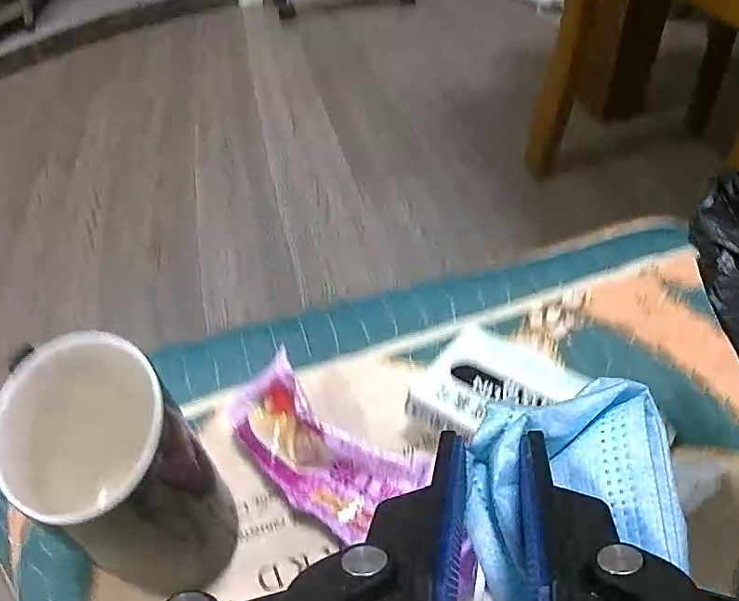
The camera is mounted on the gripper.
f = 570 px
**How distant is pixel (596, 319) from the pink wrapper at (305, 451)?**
19.9 centimetres.

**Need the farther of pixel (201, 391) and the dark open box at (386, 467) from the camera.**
Dark open box not found.

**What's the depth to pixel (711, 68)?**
80.8 centimetres.

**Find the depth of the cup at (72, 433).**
22.8 centimetres.

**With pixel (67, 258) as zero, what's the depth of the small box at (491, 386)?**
-47.9 centimetres.

